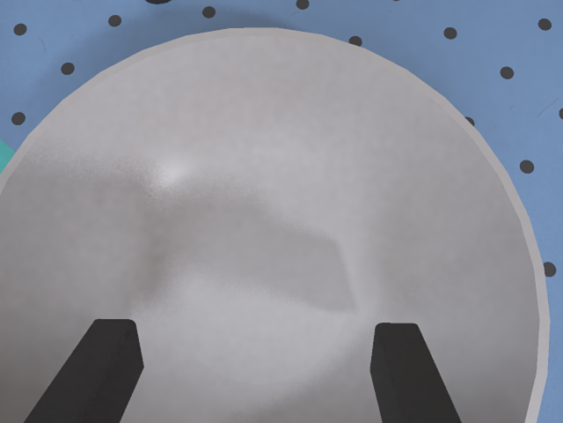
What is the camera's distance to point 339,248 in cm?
15.6

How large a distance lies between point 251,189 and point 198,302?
0.050 m

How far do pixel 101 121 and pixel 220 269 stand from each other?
70 millimetres

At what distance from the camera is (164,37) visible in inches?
6.99

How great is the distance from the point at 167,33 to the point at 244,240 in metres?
0.103

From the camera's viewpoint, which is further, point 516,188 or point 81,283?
point 516,188

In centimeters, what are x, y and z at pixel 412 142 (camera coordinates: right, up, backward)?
(4.6, 2.4, -13.7)

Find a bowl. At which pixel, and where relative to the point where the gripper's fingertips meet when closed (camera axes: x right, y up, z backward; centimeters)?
(267, 236), offset (0.3, 3.3, -3.1)

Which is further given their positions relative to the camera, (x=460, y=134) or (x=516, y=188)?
(x=516, y=188)

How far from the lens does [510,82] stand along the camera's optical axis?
0.566ft

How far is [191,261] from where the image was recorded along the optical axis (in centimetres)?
15.6

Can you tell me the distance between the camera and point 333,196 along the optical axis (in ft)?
0.519

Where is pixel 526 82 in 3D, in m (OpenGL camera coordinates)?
(0.110, 0.058, -0.173)

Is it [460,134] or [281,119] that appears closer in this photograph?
[460,134]

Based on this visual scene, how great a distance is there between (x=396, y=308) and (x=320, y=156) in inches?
2.61

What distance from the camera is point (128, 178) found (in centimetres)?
14.8

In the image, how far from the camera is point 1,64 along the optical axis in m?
0.176

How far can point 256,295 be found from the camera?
0.504 feet
